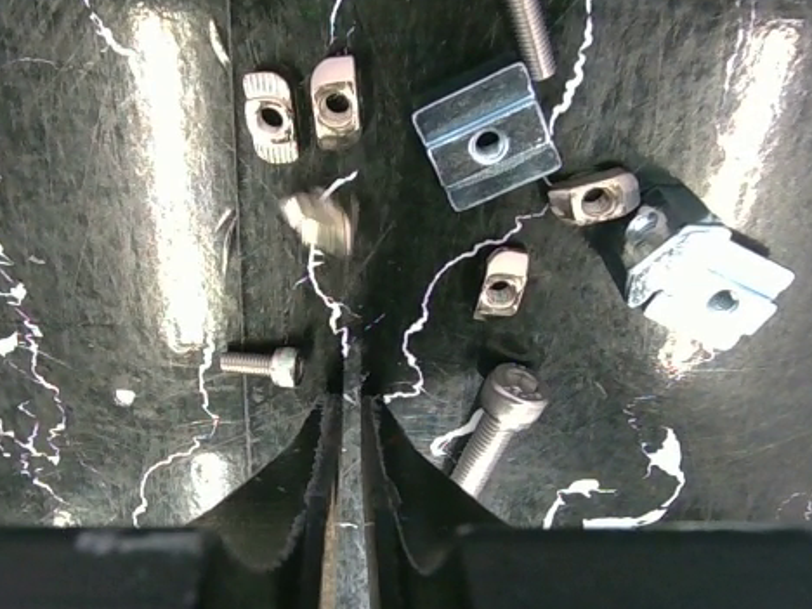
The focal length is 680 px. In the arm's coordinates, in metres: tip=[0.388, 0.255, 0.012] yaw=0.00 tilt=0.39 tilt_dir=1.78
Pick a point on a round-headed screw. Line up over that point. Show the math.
Round-headed screw: at (283, 368)
Spot straight below the gripper: (349, 409)
Offset right in the picture ≈ -0.013 m
Offset up in the picture ≈ 0.013 m
Picture right, in the arm's axes = (cos(yaw), sin(yaw)) = (cos(0.00), sin(0.00)) = (1.000, 0.000)
Picture up, in the arm's axes = (-sin(yaw), cos(yaw)) = (0.000, 1.000)
Move = offset right × picture right + offset up × picture up = -0.013 × (1.000, 0.000) + 0.013 × (0.000, 1.000) = (-0.013, 0.013) m
New position = tip + move = (0.388, 0.255) + (-0.013, 0.013) = (0.375, 0.268) m
Distance to move = √((-0.013)² + 0.013²) = 0.018 m
Lined up already (within 0.02 m)? 0.018 < 0.02, so yes
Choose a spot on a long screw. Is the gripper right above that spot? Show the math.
Long screw: at (536, 52)
Spot straight below the gripper: (349, 409)
Offset right in the picture ≈ 0.032 m
Offset up in the picture ≈ 0.074 m
Picture right, in the arm's axes = (cos(yaw), sin(yaw)) = (cos(0.00), sin(0.00)) = (1.000, 0.000)
Picture up, in the arm's axes = (-sin(yaw), cos(yaw)) = (0.000, 1.000)
Move = offset right × picture right + offset up × picture up = 0.032 × (1.000, 0.000) + 0.074 × (0.000, 1.000) = (0.032, 0.074) m
New position = tip + move = (0.388, 0.255) + (0.032, 0.074) = (0.420, 0.329) m
Distance to move = √(0.032² + 0.074²) = 0.081 m
Lined up (within 0.02 m)? 0.081 ≥ 0.02, so no
